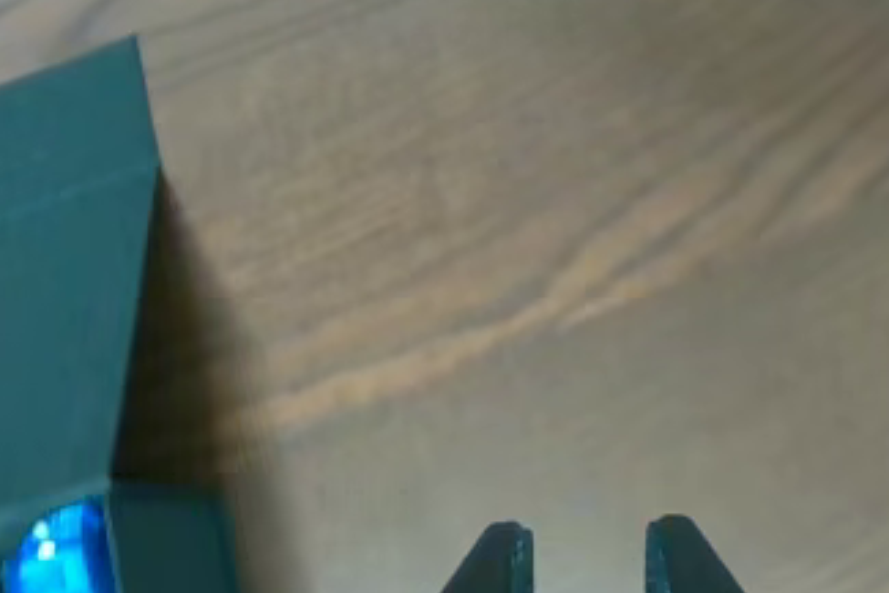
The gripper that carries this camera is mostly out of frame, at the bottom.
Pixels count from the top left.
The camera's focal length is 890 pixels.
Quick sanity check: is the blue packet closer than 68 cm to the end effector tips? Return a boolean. true
